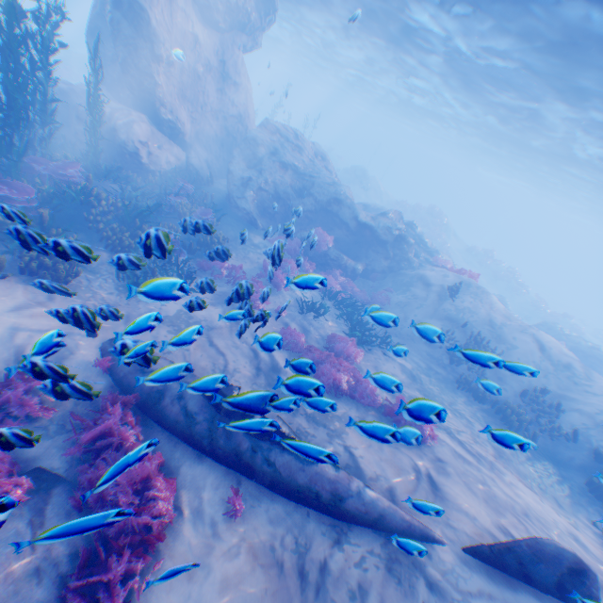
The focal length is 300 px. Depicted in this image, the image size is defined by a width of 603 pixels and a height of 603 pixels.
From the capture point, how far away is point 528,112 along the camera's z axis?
19875mm

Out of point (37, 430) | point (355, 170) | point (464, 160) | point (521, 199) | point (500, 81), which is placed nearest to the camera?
point (37, 430)

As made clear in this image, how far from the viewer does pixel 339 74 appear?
3959 cm

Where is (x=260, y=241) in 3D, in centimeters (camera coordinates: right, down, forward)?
(-204, -298, 1502)

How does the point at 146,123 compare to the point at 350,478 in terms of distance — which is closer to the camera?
the point at 350,478

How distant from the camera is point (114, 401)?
627cm

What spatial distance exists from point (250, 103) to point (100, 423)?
20189mm

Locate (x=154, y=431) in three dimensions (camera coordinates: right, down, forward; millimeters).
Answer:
(-3112, 2754, 6363)

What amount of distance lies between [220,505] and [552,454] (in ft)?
36.1

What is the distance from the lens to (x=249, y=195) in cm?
1603

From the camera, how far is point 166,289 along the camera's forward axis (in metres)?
4.16

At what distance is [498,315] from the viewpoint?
14.8 m

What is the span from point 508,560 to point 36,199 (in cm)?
1434

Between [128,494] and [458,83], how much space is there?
28.2 m

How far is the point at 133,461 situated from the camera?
3.27 m

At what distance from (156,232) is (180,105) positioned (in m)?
14.7

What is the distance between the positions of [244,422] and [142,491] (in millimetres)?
3101

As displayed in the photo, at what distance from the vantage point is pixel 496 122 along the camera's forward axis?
2552 centimetres

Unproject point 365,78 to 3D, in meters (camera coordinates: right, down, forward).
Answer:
(7.23, -25.34, 34.28)

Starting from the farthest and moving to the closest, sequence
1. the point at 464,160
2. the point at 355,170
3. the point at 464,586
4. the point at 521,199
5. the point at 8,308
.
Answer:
the point at 521,199 → the point at 464,160 → the point at 355,170 → the point at 8,308 → the point at 464,586

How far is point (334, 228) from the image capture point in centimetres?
1734

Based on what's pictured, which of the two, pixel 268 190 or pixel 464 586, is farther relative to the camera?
pixel 268 190

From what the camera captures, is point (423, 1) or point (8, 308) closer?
point (8, 308)
